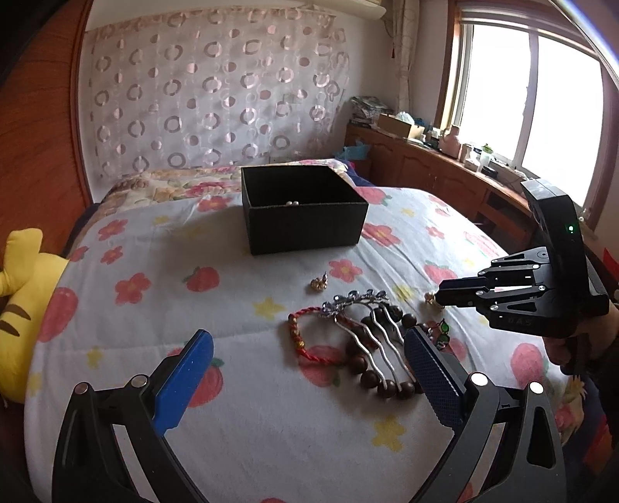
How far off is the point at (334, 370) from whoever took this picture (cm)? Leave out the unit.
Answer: 15.8
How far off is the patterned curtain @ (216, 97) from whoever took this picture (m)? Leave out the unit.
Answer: 1.466
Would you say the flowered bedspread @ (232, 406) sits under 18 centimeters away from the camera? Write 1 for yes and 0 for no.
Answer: 1
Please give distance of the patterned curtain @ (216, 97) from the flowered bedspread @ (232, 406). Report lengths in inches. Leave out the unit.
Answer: 81.7
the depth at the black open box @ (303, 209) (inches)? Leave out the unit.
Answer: 9.0
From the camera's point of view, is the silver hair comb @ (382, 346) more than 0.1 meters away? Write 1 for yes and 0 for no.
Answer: 1
